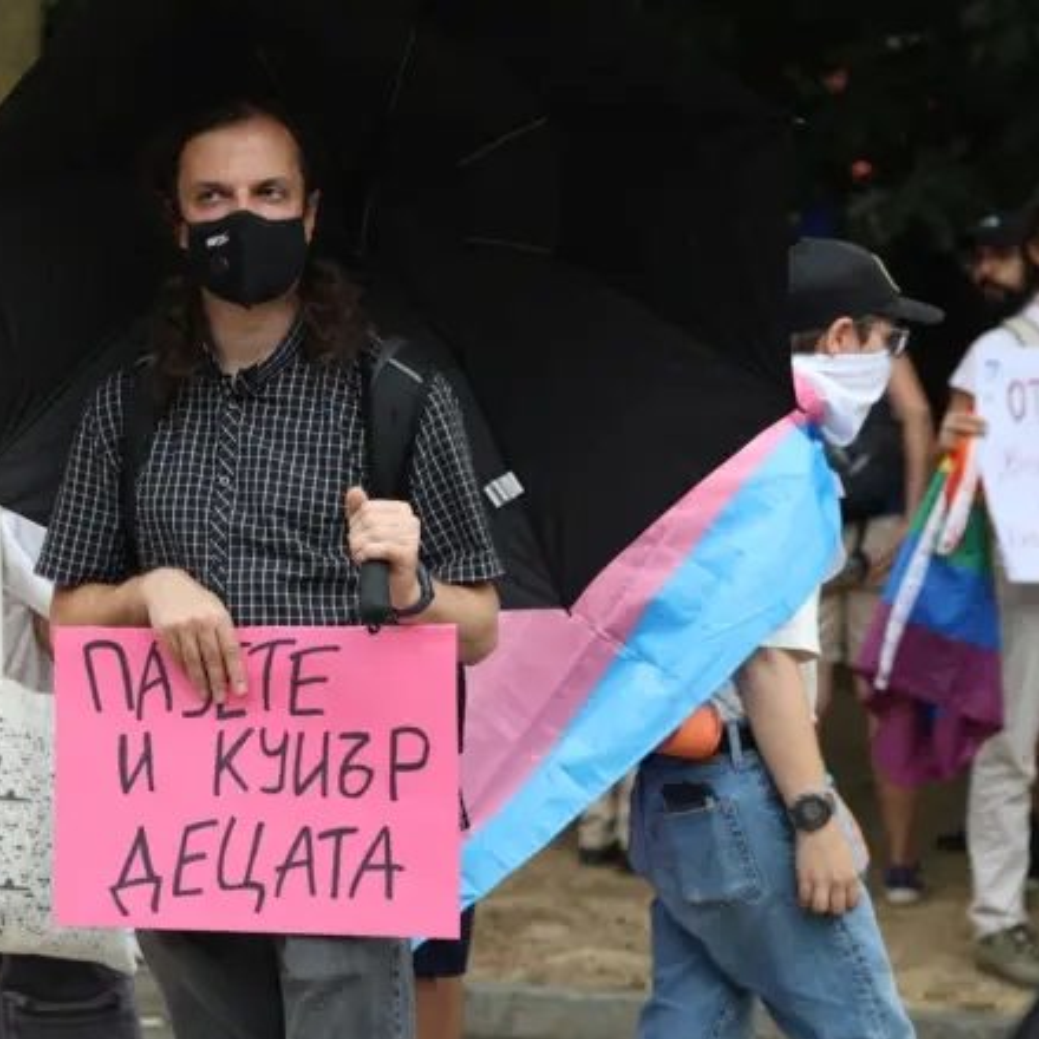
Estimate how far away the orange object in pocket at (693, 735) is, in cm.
485.0
